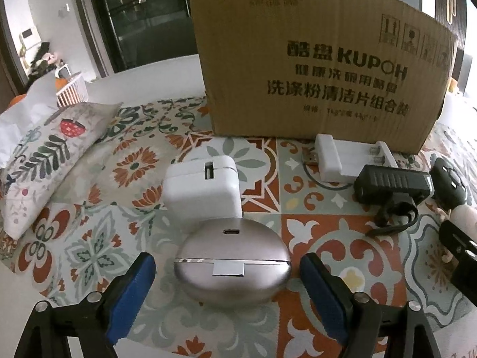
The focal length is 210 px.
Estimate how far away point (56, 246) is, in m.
0.146
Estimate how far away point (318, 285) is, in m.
0.087
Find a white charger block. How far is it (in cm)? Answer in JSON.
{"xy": [199, 189], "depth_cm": 10.9}
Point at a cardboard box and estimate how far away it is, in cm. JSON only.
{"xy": [300, 55], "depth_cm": 11.7}
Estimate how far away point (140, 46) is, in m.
0.496
